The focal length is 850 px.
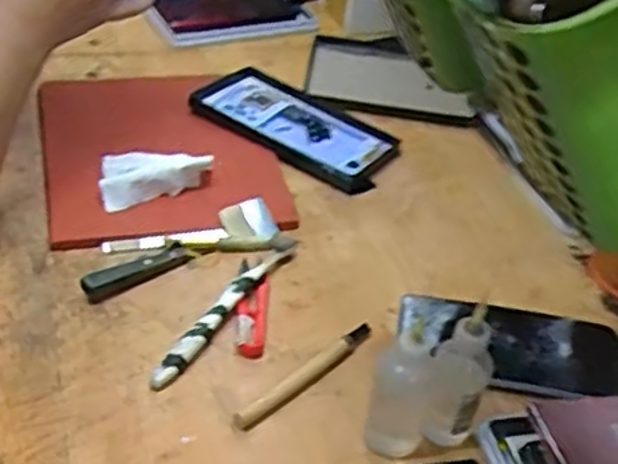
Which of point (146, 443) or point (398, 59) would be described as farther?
point (398, 59)

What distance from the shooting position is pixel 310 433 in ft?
1.730

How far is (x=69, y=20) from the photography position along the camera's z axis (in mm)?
595

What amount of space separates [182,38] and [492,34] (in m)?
0.691

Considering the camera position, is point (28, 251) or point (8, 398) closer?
point (8, 398)

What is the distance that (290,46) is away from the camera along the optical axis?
36.68 inches

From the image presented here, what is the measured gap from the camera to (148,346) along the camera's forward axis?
0.563 metres

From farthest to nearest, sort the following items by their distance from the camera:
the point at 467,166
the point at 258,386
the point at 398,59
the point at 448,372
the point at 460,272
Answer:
the point at 398,59 > the point at 467,166 > the point at 460,272 > the point at 258,386 > the point at 448,372

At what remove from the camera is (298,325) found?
603mm

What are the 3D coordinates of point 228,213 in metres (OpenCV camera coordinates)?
(-0.063, -0.014, 0.667)

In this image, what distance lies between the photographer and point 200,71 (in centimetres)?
85.4

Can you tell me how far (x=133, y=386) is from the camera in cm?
53.4

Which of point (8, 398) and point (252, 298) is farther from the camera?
point (252, 298)

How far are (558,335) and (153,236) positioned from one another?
1.006 ft

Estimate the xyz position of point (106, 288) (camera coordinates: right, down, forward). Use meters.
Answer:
(-0.140, 0.039, 0.590)

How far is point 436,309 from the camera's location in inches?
24.15

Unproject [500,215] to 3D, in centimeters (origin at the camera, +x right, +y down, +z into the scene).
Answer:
(16.4, -1.4, 72.6)

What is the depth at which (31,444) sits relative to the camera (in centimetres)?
49.2

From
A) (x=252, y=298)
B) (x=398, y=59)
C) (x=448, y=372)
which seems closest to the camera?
(x=448, y=372)

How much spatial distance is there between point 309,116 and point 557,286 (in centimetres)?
28.5

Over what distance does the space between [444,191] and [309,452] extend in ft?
1.027

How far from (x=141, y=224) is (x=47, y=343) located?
138 mm

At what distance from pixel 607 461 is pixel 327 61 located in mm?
520
